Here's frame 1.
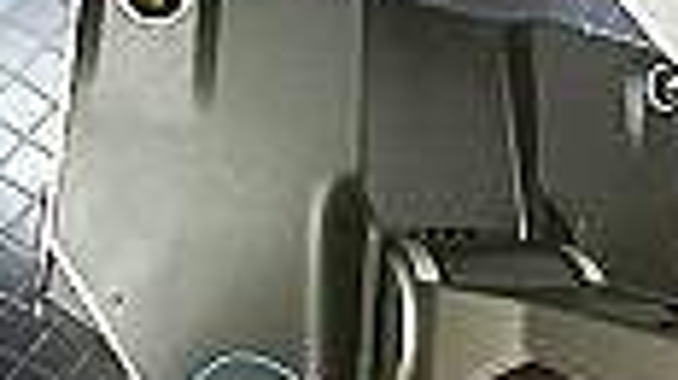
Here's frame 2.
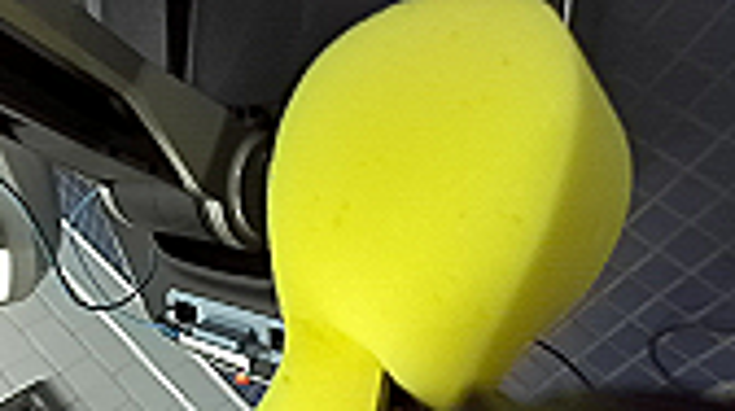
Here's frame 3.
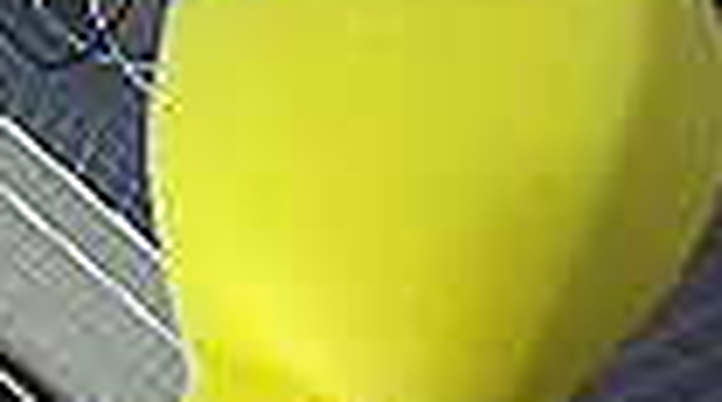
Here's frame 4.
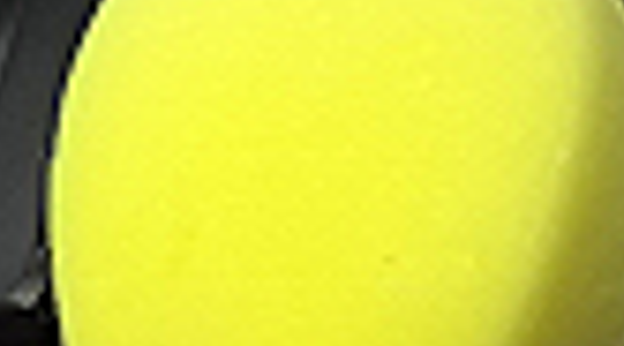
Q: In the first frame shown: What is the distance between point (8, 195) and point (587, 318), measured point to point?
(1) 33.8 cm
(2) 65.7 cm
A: (2) 65.7 cm
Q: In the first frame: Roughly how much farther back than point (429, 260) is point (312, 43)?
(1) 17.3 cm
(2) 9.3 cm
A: (2) 9.3 cm
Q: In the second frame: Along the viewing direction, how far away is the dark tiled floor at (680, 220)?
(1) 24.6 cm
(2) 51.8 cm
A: (2) 51.8 cm
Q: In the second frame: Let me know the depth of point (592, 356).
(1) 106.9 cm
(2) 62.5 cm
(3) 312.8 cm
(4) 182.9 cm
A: (2) 62.5 cm
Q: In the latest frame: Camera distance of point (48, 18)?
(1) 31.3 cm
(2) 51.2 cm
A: (2) 51.2 cm
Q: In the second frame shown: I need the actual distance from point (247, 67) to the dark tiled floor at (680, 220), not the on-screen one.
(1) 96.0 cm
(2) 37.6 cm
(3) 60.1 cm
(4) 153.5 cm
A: (3) 60.1 cm
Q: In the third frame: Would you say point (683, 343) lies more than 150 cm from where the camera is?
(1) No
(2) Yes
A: (1) No
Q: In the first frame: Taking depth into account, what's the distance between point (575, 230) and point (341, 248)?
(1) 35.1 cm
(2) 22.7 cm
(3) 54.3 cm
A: (2) 22.7 cm
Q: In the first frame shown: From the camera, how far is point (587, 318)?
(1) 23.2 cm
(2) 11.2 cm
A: (1) 23.2 cm
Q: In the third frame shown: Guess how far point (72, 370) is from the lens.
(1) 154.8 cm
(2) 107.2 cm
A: (2) 107.2 cm
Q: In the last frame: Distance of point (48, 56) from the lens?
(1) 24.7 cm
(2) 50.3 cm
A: (2) 50.3 cm
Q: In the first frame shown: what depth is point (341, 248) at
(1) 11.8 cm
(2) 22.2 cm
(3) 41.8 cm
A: (3) 41.8 cm
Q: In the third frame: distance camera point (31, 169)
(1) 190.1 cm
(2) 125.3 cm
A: (2) 125.3 cm
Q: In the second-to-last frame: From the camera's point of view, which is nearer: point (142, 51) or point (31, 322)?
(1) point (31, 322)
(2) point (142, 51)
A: (2) point (142, 51)
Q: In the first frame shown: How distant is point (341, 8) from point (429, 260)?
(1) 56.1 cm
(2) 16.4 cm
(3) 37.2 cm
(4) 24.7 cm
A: (4) 24.7 cm
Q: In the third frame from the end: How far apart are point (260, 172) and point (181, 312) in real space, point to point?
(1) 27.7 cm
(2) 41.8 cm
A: (1) 27.7 cm
